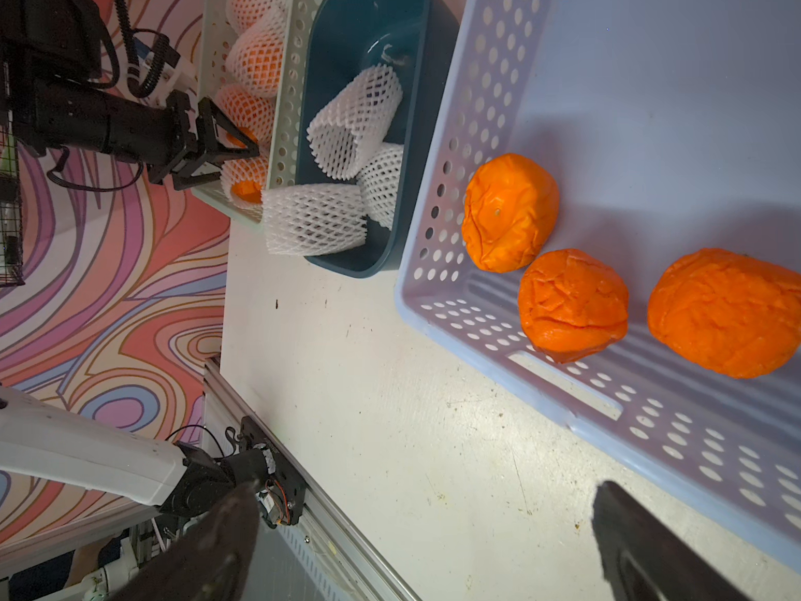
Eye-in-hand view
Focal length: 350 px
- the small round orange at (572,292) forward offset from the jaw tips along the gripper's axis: 0.122 metres
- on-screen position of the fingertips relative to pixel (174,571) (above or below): above
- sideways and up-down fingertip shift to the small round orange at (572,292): right by 0.081 metres, up by 0.003 metres
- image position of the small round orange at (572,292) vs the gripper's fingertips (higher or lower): higher
